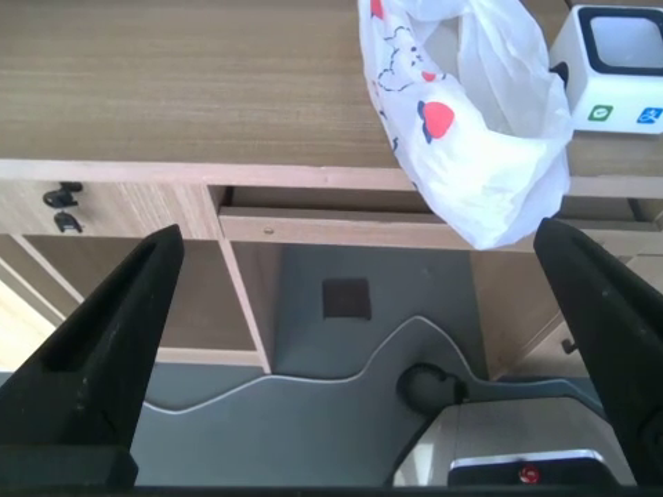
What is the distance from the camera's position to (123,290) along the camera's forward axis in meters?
0.099

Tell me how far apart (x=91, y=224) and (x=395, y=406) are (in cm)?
72.0

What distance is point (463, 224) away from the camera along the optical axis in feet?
1.177

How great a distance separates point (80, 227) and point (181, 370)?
23.88 inches

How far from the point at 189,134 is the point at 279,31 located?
191mm

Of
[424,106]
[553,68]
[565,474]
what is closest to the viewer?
[424,106]

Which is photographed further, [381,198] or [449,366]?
[449,366]

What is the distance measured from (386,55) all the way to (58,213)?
36.4cm

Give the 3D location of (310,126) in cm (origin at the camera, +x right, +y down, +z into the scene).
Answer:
(-2.2, -11.8, 44.7)

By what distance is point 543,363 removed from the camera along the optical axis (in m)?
0.901

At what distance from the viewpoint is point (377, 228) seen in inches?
20.66

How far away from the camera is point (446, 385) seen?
0.999m

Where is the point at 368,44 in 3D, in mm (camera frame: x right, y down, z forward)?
(29, -168, 382)

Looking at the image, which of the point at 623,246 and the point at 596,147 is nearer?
the point at 596,147

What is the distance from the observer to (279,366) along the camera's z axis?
101.6cm

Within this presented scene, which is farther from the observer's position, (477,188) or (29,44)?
(29,44)

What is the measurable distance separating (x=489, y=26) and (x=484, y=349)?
0.742 metres

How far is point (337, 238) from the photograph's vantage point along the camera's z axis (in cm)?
54.2

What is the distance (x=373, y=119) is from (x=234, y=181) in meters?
0.150

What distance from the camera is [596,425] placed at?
781 mm

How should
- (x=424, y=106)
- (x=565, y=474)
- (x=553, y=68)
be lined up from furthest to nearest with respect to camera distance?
1. (x=565, y=474)
2. (x=553, y=68)
3. (x=424, y=106)

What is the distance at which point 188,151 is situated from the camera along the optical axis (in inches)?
16.61

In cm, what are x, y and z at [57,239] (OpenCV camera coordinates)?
(-39.7, -1.2, 64.0)
